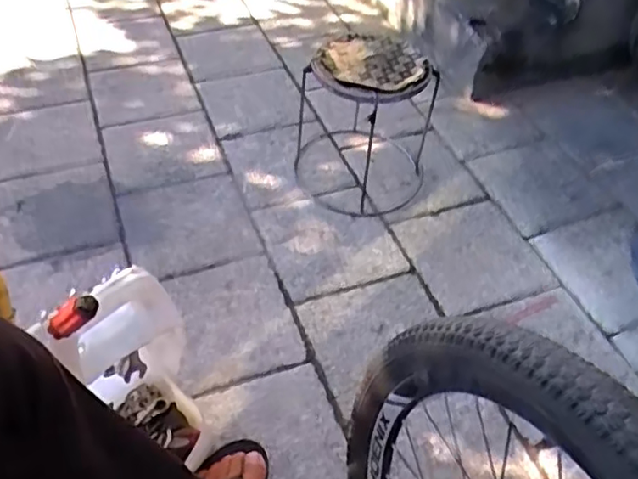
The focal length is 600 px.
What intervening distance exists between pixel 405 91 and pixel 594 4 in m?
0.726

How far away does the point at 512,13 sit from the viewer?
148.4 centimetres

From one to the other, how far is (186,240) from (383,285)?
0.384 m

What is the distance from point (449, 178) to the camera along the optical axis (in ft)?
4.263

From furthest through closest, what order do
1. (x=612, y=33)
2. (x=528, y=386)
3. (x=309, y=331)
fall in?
(x=612, y=33) → (x=309, y=331) → (x=528, y=386)

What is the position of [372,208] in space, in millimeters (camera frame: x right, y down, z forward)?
(110, -63, 1221)

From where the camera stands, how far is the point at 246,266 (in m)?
1.102

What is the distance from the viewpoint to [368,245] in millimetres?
1155

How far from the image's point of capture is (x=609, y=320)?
1.068 metres

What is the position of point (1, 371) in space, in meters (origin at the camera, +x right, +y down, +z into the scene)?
(-0.220, 0.091, 0.412)

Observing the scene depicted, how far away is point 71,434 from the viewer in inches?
18.89

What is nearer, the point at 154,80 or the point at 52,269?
the point at 52,269

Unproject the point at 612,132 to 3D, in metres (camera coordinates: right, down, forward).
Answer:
(0.711, -0.258, 1.442)

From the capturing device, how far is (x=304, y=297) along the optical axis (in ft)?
3.486

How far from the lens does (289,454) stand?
2.861 feet

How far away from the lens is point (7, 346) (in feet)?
1.415

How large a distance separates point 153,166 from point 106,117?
232 millimetres

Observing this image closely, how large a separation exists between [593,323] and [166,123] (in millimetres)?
1004

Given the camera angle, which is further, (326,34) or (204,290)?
(326,34)

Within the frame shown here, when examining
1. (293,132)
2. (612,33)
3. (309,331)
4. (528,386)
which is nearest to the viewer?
(528,386)

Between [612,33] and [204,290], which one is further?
[612,33]

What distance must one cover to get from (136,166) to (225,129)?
21.3 centimetres

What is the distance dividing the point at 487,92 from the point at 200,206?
0.818 meters
